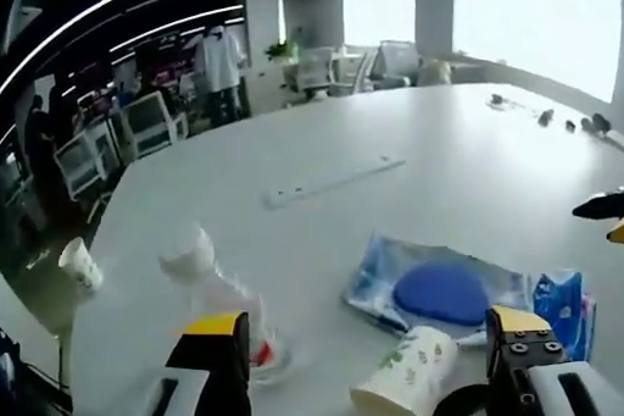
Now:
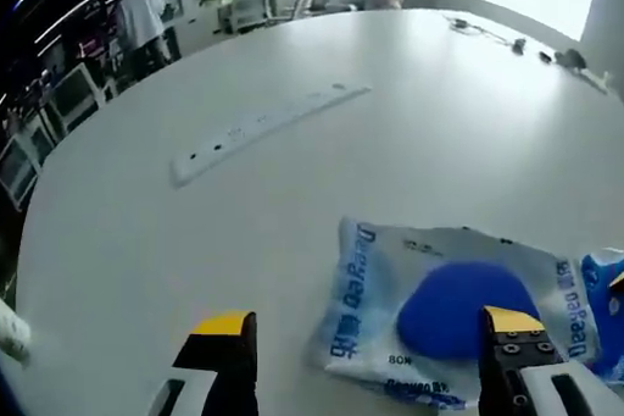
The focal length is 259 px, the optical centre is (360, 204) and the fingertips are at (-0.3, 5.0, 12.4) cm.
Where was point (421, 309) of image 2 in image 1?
[407, 284]
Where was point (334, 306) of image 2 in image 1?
[359, 271]
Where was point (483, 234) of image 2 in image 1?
[456, 252]
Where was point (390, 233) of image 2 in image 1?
[398, 243]
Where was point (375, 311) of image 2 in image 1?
[382, 281]
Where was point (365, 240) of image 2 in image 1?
[382, 244]
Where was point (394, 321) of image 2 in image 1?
[391, 288]
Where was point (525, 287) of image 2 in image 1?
[483, 286]
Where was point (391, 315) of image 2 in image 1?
[390, 285]
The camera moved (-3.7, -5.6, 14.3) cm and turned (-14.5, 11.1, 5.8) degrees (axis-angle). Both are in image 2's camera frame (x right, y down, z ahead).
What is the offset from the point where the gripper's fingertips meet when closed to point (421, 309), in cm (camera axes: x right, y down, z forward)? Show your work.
In image 1: (407, 284)
Lens distortion: small
Corrected for the turn = (407, 284) rotated by (14.5, -11.1, -5.8) degrees = (359, 213)
Parallax in y = 213 - 309 = -96 px
Pixels from centre = 213 - 204 = 9 px
Depth = (focal length * move down - pixels from centre * move ahead) / parallax = (259 * (-5.6) - 9 * 14.3) / (-96) = (-1450.4 - 128.7) / (-96) = -1579.1 / (-96) = 16.4 cm
Right of the camera ~ 4.2 cm
Down from the camera ~ 7.2 cm
From the fingertips = (right, down, depth) - fingertips = (4.2, 7.2, 16.4) - (-0.3, 5.0, 12.4) = (4.5, 2.2, 4.0) cm
Would the fingertips close on that exact spot? no
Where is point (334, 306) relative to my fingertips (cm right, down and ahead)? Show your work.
In image 1: (359, 271)
Lens distortion: small
Corrected for the turn = (359, 271) rotated by (14.5, -11.1, -5.8) degrees = (312, 207)
Parallax in y = 207 - 306 = -99 px
Pixels from centre = 207 - 204 = 3 px
Depth = (focal length * move down - pixels from centre * move ahead) / parallax = (259 * (-5.6) - 3 * 14.3) / (-99) = (-1450.4 - 42.9) / (-99) = -1493.3 / (-99) = 15.1 cm
Right of the camera ~ -1.6 cm
Down from the camera ~ 6.3 cm
From the fingertips = (right, down, depth) - fingertips = (-1.6, 6.3, 15.1) - (-0.3, 5.0, 12.4) = (-1.3, 1.3, 2.7) cm
Would the fingertips close on that exact spot? no
